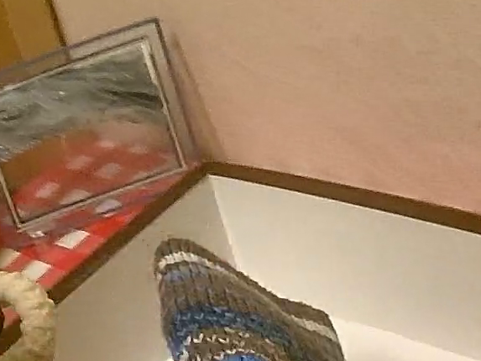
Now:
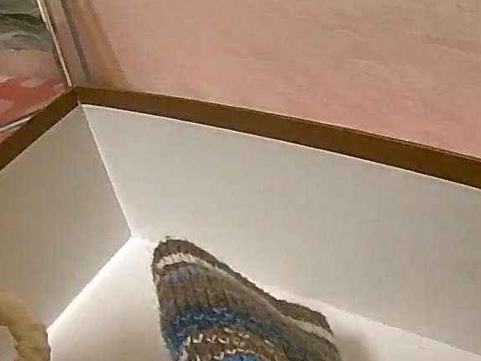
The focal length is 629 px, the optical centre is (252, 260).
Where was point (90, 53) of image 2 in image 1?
[197, 129]
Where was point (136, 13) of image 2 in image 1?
[236, 96]
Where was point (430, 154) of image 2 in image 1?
[475, 219]
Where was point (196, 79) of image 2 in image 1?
[287, 153]
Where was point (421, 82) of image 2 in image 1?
[474, 160]
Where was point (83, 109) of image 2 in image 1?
[209, 179]
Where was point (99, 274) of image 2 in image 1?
hidden
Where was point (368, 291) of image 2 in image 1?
[431, 324]
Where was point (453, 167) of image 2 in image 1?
out of view
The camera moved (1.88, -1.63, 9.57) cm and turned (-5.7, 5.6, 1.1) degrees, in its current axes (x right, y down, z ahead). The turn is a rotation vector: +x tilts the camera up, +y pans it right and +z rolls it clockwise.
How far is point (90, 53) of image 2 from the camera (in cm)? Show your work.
Same point in image 1: (197, 129)
Lens distortion: too large to triangulate
Depth by eye: about 55.1 cm
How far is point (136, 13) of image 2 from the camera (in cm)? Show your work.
Same point in image 1: (236, 96)
Lens distortion: too large to triangulate
Depth by eye: about 48.6 cm
